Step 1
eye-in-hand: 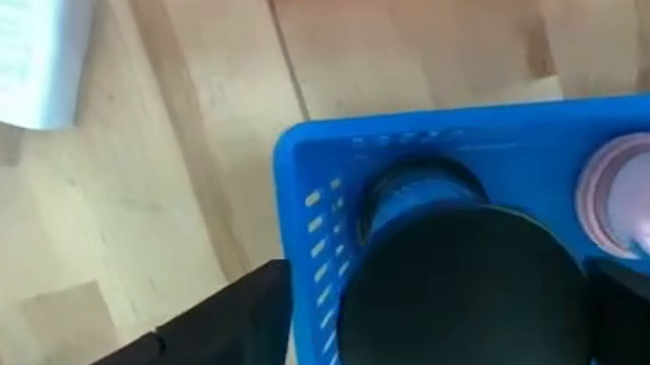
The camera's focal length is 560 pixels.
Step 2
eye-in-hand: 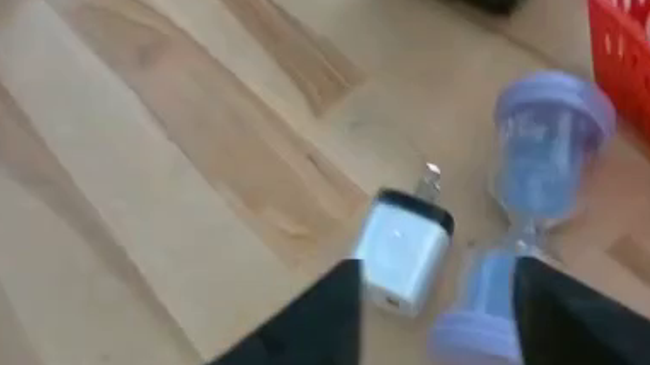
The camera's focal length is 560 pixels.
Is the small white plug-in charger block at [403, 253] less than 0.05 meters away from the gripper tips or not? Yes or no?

No.

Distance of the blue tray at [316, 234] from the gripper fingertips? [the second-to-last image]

0.050 meters.

